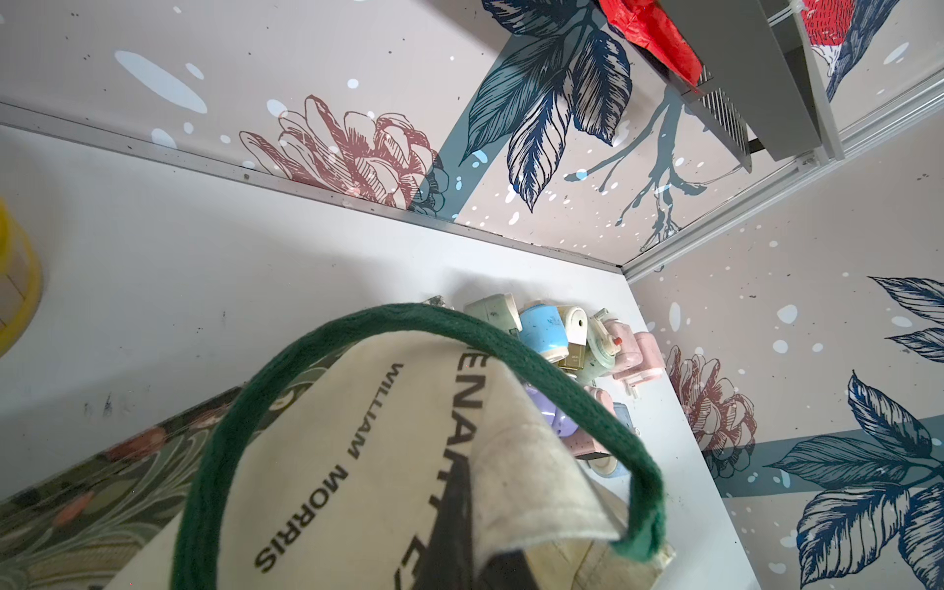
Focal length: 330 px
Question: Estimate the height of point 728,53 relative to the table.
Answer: 35.1 cm

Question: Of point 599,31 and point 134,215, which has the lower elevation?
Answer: point 134,215

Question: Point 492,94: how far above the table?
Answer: 18.0 cm

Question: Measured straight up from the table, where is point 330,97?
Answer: 9.6 cm

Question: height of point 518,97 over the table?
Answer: 19.2 cm

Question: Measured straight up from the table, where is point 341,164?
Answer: 2.3 cm

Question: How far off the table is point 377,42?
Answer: 16.7 cm

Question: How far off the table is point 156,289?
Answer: 0.0 cm

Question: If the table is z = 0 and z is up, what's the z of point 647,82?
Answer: 28.9 cm

